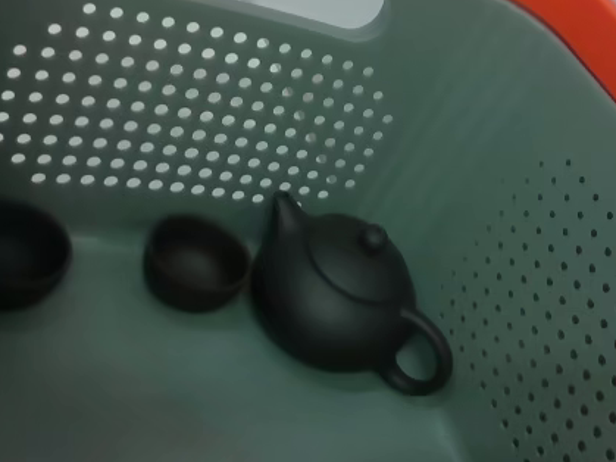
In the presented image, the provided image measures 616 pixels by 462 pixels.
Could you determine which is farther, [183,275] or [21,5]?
[183,275]

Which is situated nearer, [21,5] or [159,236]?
[21,5]

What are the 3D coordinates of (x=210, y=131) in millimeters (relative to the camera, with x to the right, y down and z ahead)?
(-42, -43, 391)

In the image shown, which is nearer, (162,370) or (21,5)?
(21,5)

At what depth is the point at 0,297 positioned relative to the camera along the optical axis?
356 millimetres

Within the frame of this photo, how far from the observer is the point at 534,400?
37.9 cm

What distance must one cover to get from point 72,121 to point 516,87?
18.6 centimetres

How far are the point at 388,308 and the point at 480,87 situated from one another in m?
0.108

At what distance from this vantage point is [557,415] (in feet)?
1.205

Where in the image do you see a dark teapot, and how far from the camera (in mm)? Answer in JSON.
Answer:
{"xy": [343, 296], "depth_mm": 395}

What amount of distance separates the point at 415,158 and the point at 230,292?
0.108 metres

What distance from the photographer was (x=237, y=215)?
0.432 m

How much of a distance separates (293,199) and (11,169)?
0.407 ft

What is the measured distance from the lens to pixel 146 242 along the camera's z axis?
40.1 centimetres

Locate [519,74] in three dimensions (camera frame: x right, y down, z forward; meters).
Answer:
(0.091, -0.067, 0.378)

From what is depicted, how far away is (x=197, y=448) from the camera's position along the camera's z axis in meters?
0.356

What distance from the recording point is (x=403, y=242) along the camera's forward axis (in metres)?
0.439

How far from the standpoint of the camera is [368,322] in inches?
15.65
